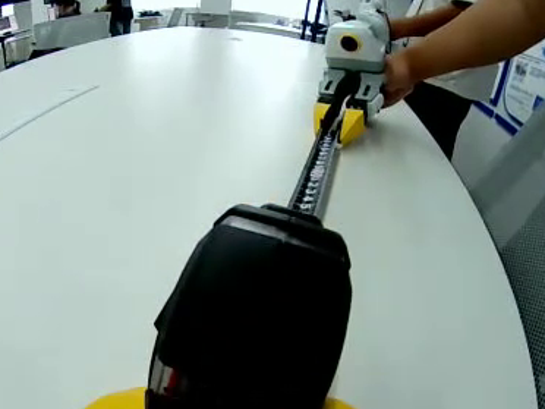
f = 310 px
Which is farther away in this picture, pixel <154, 173> or pixel <160, 138>? Answer: pixel <160, 138>
How far away from the viewer does pixel <167, 79> sit (m)? Answer: 0.491
What's the straight distance from pixel <167, 79> over to pixel <160, 138> (m)? Answer: 0.258
delta depth pixel <194, 96> vs pixel <60, 216> (m)? Answer: 0.241
Let me know the depth of pixel <148, 22>. In m, please. Answer: 4.442
